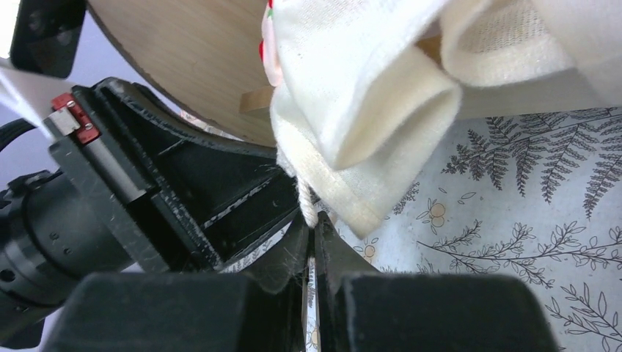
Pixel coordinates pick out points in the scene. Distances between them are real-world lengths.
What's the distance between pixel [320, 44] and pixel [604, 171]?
around 16.0 cm

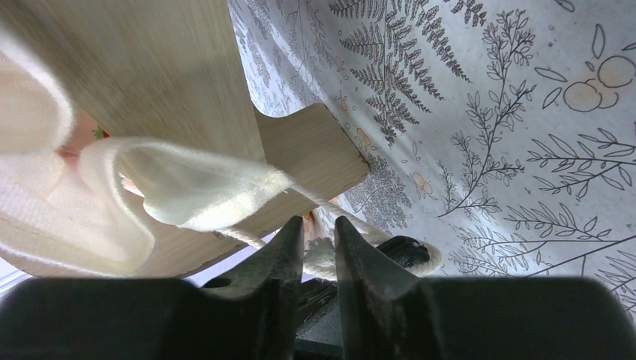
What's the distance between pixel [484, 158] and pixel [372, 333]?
around 11.0 cm

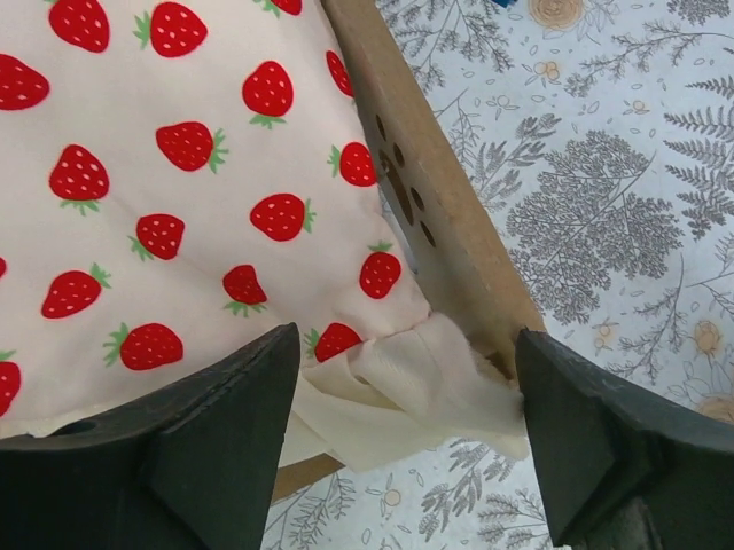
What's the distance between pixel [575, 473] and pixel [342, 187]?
around 11.0 cm

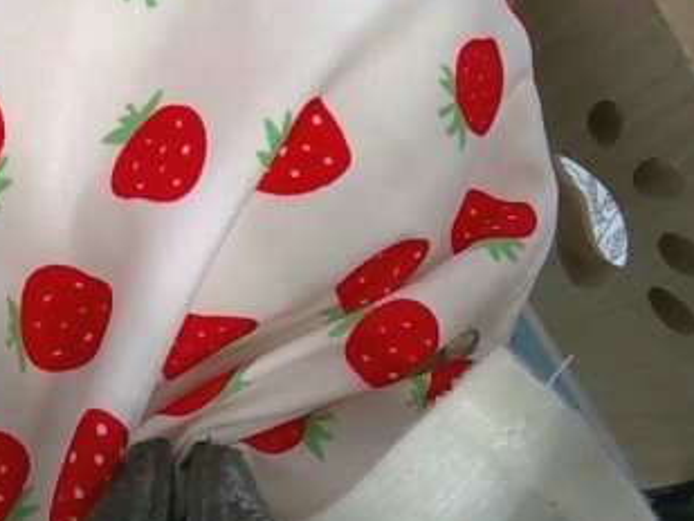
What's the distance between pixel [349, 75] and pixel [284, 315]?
around 3.7 cm

